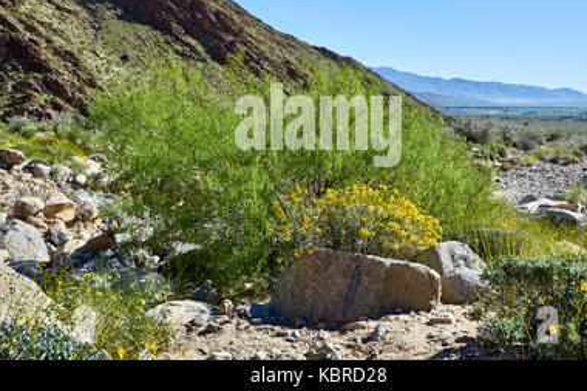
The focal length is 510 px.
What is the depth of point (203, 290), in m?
6.168
